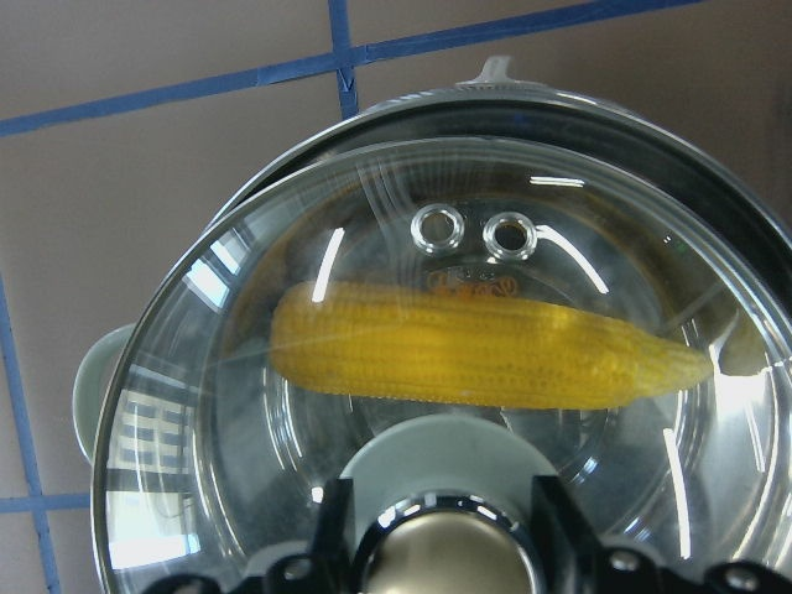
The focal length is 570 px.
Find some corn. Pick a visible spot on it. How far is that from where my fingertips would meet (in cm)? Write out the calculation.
Where the fingertips would meet: pixel (442, 508), depth ≈ 16.0 cm
Corn: pixel (373, 339), depth ≈ 22.8 cm
Forward = object depth − fingertip depth = 22.8 − 16.0 = 6.8 cm
Right of the fingertips ≈ -2.3 cm
Down from the fingertips ≈ -4.2 cm
Straight-line distance = √(forward² + right² + down²) = √(6.8² + (-2.3)² + (-4.2)²) = 8.3 cm
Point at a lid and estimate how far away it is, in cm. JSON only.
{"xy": [521, 285], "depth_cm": 24.0}
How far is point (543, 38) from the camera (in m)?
0.298
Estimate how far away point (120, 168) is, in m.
0.340
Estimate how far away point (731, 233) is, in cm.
17.5
